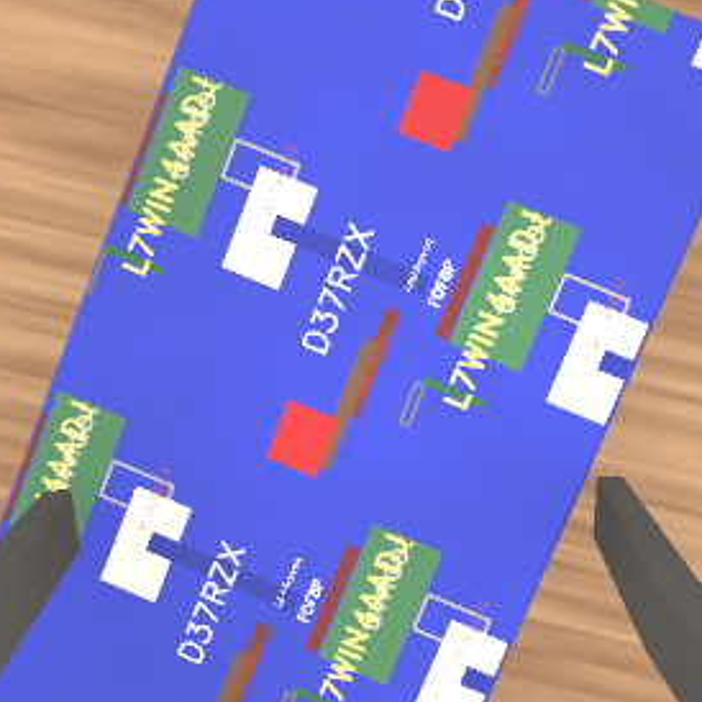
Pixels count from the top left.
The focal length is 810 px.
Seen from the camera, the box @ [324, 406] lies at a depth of 139 mm.
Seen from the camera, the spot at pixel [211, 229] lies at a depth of 138 mm.
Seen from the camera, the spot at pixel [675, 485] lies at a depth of 163 mm.
